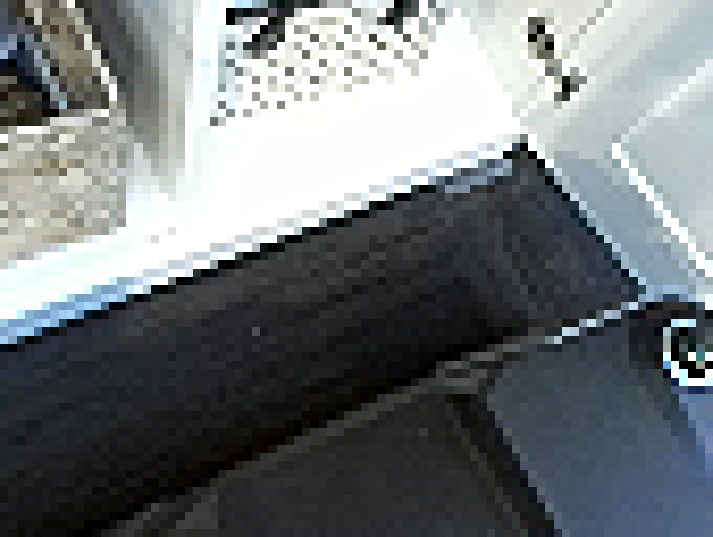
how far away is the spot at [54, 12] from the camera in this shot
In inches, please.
About 21.4 in
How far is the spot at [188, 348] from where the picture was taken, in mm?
About 759 mm
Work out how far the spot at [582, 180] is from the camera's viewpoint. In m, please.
About 0.786 m
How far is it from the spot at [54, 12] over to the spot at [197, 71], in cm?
About 14.2 cm
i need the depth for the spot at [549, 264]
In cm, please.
About 90.2 cm
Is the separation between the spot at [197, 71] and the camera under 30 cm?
No
